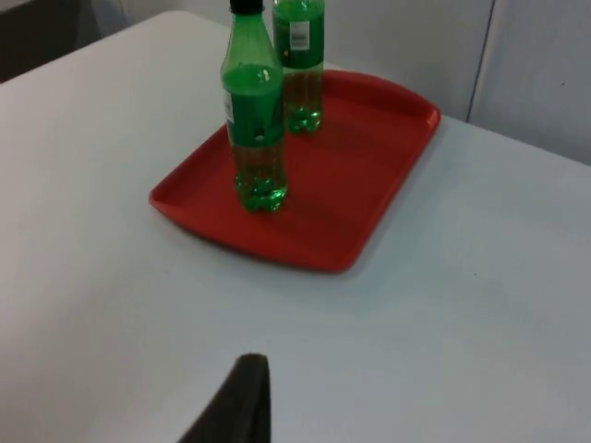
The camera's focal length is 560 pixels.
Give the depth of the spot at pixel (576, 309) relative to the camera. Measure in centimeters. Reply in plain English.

I'd say 54.5 cm.

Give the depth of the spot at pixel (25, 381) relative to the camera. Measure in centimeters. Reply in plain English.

I'd say 50.4 cm.

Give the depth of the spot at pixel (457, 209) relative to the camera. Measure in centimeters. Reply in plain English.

I'd say 66.1 cm.

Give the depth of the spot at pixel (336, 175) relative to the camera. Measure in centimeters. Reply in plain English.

I'd say 70.9 cm.

